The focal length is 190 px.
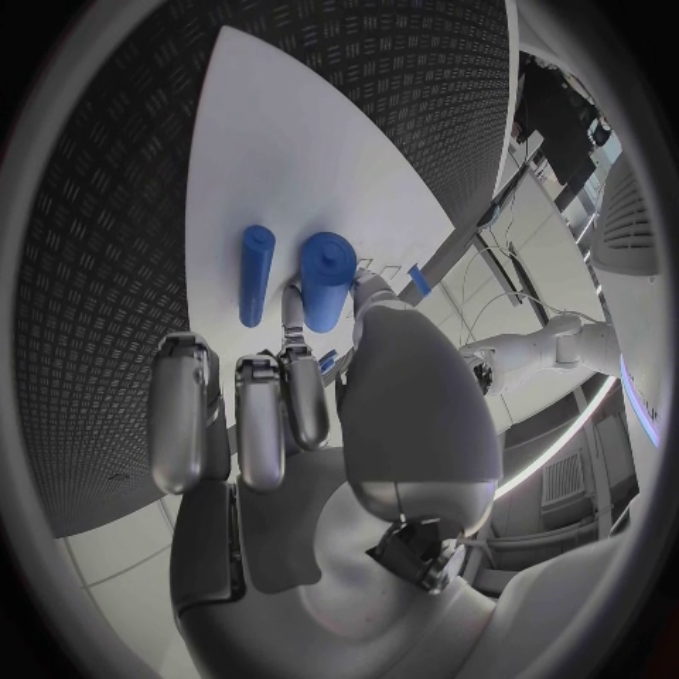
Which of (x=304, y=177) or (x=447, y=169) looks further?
(x=447, y=169)

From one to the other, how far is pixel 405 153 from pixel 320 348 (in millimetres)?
235

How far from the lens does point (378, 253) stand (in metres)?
0.17

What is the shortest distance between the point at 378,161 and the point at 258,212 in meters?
0.07

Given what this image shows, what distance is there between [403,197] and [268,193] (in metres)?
0.11

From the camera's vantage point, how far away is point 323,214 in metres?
0.10

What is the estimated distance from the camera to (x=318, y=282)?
0.336 feet

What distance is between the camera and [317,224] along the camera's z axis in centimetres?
10.0

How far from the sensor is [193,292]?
2.97 inches

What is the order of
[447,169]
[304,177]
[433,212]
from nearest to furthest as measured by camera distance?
[304,177] < [447,169] < [433,212]

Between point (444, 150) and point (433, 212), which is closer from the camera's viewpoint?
point (444, 150)

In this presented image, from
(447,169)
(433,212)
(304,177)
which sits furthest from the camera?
(433,212)

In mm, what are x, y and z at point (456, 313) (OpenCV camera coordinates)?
(1014, -173, 1399)

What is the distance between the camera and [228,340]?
0.12 meters

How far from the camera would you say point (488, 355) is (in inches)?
13.23

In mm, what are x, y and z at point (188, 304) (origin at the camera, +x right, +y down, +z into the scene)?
(-74, -14, 79)

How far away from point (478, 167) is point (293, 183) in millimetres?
252

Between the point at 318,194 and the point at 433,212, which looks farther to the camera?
the point at 433,212

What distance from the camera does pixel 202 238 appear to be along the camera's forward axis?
0.06m

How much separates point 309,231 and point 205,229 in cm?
5.6

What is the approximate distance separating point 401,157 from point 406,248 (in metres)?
0.12

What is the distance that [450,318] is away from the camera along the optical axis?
1430mm

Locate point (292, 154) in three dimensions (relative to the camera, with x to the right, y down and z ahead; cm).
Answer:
(-1.7, -5.8, 6.0)
